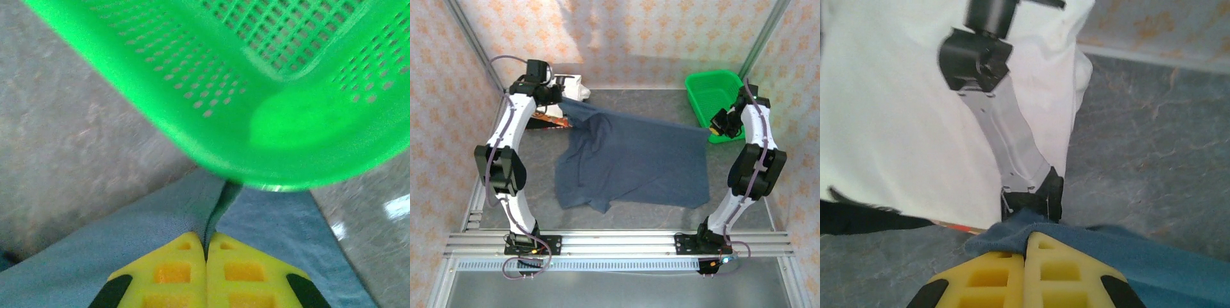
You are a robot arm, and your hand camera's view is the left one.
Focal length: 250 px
- The point at 87,49 — depth? Report lengths in metres.
- Roughly 0.126 meters
- Is the point at 325,19 less than 0.11 meters from the camera? Answer yes or no.
- No
- Estimate the camera's range to the point at 70,33. Report lengths in metres.
- Roughly 0.128 meters
- What's the camera depth reading for the point at 387,48? Report lengths in metres.
- Roughly 0.126 meters
- closest to cam between the point at 199,15 and the point at 310,249?
- The point at 199,15
